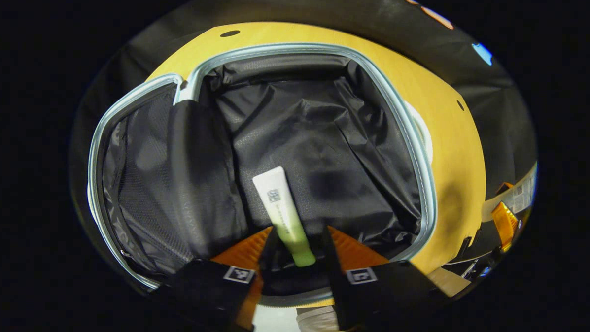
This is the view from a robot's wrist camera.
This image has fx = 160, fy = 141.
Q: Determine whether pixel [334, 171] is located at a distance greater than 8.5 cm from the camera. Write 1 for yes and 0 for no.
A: 1
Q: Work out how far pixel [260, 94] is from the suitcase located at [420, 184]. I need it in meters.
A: About 0.230 m apart.
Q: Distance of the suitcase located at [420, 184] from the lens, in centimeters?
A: The suitcase located at [420, 184] sits about 13.4 cm away.
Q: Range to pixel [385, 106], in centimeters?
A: Roughly 15.6 cm from the viewpoint.
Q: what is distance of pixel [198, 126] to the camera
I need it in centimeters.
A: It's 11.3 cm away.
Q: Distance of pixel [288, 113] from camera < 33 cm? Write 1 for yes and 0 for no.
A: 1
